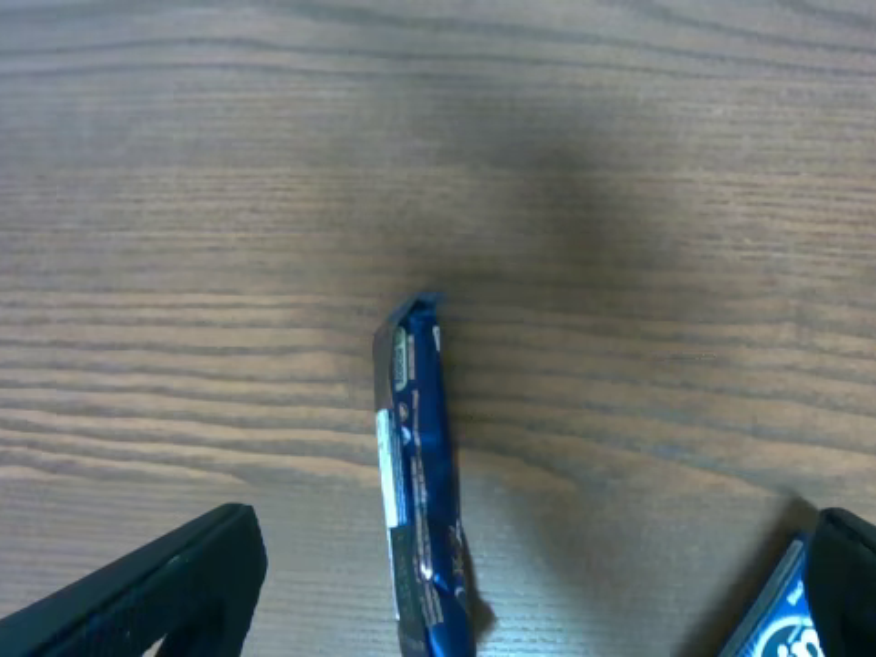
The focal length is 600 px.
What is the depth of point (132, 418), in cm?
24.8
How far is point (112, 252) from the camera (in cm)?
26.8
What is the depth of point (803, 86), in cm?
28.0
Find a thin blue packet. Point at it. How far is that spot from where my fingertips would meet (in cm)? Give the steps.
Where the fingertips would meet: pixel (521, 540), depth ≈ 9.5 cm
Thin blue packet: pixel (417, 455), depth ≈ 21.3 cm
Ahead = object depth − fingertip depth = 21.3 − 9.5 = 11.8 cm
Right of the fingertips ≈ -3.9 cm
Down from the fingertips ≈ 1.1 cm
Distance = √(ahead² + right² + down²) = √(11.8² + (-3.9)² + 1.1²) = 12.5 cm
